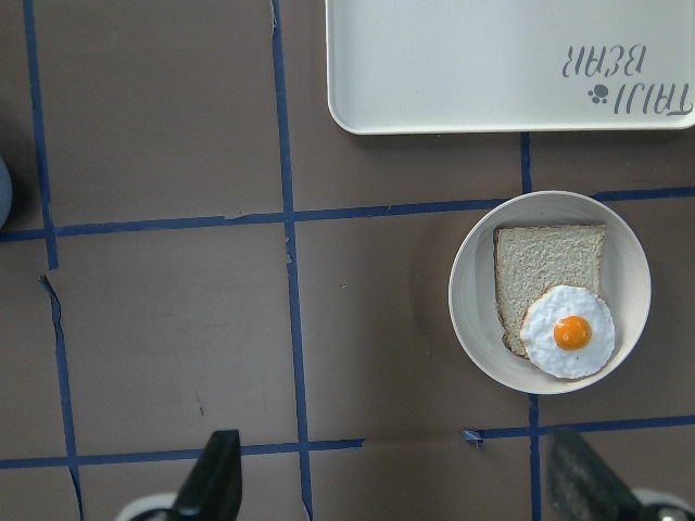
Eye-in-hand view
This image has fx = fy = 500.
**From the camera, how far is the point at 339,502 in mm? Reply in plain English.**
The camera is 530mm from the point at 339,502.

**From the camera, how far is the point at 121,195 in mm? Reply in plain English.**
The camera is 506mm from the point at 121,195.

**From the camera, how far is the point at 402,77 in mm? Reply in plain English.**
The camera is 499mm from the point at 402,77.

**From the camera, how far is the point at 504,49 in mm? Reply in plain English.**
The camera is 499mm from the point at 504,49.

**From the camera, how far is the point at 121,322 in mm? Reply in plain English.**
The camera is 515mm from the point at 121,322.

**From the camera, how far is the point at 578,505 in mm? Reply in plain English.**
The camera is 124mm from the point at 578,505.

